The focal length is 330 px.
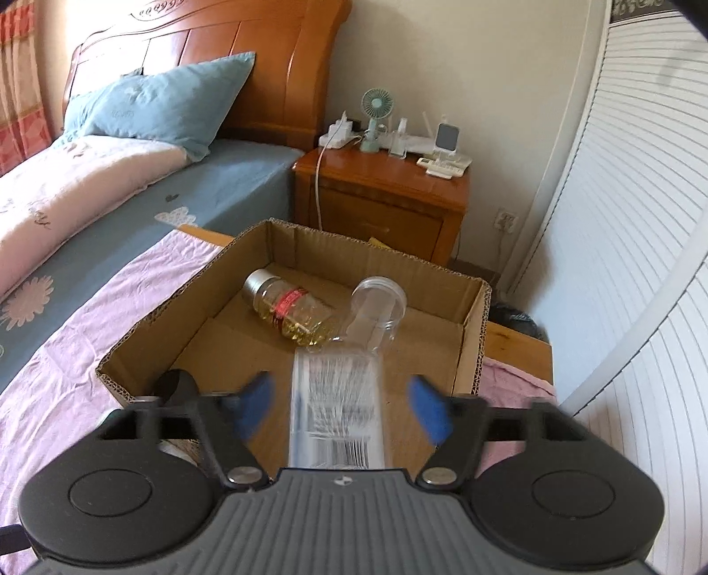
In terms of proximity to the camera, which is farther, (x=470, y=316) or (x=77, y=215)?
(x=77, y=215)

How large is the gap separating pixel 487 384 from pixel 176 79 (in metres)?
1.182

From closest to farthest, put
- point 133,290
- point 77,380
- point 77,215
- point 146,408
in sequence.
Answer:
1. point 146,408
2. point 77,380
3. point 133,290
4. point 77,215

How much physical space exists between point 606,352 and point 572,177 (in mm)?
647

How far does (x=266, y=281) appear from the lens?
0.992 ft

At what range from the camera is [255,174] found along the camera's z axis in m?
0.813

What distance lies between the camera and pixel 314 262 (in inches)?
14.49

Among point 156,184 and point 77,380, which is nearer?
point 77,380

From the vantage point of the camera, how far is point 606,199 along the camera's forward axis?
22.81 inches

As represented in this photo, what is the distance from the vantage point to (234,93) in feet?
2.868

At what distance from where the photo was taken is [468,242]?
1.232 m

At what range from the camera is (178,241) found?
43.5cm

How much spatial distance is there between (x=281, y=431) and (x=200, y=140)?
0.913 metres

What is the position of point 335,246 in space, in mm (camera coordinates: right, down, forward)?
(-9, -60, 347)

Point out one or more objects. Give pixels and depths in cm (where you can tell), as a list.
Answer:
- cardboard box [476, 335]: 26.8 cm
- capsule bottle [288, 309]: 28.3 cm
- clear jar [376, 309]
- clear pen-refill pack [336, 416]
- nightstand [385, 199]: 82.0 cm

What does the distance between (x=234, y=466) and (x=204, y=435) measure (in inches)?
0.58

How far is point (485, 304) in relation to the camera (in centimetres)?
27.9

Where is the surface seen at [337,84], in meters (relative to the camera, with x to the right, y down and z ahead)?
(-0.019, -0.769, 0.972)
